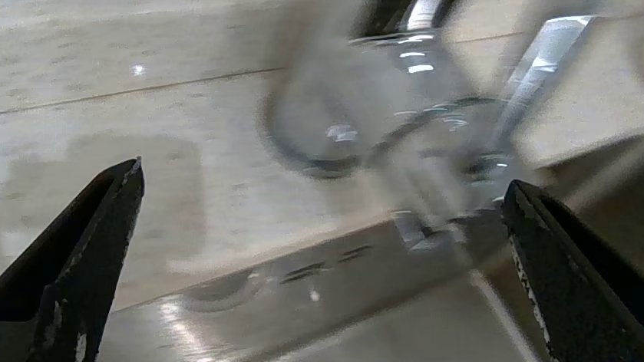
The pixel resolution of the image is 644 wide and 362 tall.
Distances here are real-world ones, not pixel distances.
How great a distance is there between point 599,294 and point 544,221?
0.90 inches

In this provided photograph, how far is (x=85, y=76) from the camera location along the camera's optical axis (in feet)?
0.68

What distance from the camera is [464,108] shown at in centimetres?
17.8

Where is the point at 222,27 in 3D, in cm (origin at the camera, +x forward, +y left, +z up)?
(23.0, 4.6, 7.1)

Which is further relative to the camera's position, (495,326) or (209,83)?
(495,326)

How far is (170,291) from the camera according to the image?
187 millimetres

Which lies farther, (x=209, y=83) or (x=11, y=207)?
(x=209, y=83)

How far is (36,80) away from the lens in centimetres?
19.8

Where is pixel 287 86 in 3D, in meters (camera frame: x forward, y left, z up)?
(0.234, 0.017, 0.044)

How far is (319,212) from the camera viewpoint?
0.23m

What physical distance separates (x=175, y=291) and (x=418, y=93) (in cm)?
11.8

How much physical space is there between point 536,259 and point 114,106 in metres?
0.18

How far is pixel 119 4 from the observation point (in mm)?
209

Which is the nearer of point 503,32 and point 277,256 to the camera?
point 277,256

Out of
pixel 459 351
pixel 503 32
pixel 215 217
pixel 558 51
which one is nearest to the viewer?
pixel 558 51

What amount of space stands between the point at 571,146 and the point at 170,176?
9.98 inches

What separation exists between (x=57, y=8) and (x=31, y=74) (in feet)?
0.10

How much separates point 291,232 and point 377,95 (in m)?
0.07

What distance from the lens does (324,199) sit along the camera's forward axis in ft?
0.77

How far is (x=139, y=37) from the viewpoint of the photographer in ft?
0.70

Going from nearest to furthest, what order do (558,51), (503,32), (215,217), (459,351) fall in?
(558,51), (215,217), (503,32), (459,351)

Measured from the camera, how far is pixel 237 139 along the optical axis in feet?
0.77

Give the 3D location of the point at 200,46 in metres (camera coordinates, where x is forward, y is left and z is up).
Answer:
(0.229, 0.056, 0.062)
